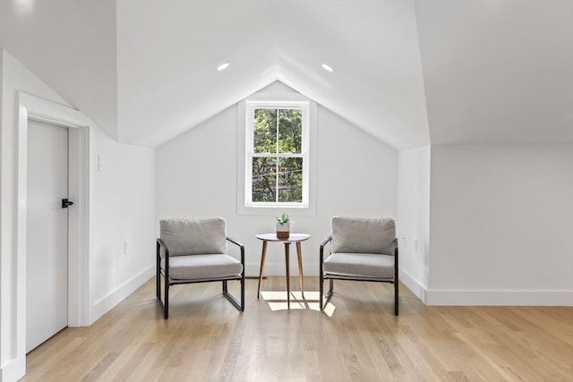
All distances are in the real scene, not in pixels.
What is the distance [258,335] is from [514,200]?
9.40ft

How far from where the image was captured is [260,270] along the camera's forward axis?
5449mm

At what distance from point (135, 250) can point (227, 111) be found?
82.8 inches

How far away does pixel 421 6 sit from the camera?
287 cm

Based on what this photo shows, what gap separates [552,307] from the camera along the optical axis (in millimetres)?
4965

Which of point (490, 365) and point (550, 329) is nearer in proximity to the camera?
point (490, 365)

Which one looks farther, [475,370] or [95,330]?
[95,330]

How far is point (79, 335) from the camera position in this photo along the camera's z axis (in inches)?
156

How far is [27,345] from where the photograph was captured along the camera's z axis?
3.54 meters

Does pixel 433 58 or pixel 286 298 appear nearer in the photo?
pixel 433 58

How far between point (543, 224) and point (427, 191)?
1174 mm

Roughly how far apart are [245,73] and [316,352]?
2911 millimetres

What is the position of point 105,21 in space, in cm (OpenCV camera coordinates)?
(-101, -95, 285)

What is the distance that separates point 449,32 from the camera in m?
3.10

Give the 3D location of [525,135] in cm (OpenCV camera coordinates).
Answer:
(223, -52, 477)

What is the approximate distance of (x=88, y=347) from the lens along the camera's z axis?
146 inches

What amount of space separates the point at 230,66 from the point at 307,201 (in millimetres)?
2464

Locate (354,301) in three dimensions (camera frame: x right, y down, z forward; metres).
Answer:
(0.68, 1.12, 5.13)

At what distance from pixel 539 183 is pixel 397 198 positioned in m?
1.80

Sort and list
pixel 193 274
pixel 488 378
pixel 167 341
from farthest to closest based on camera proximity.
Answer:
pixel 193 274, pixel 167 341, pixel 488 378

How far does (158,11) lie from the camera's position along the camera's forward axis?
9.74 feet

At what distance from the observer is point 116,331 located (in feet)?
13.4

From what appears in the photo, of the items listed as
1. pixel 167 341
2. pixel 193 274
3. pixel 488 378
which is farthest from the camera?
pixel 193 274
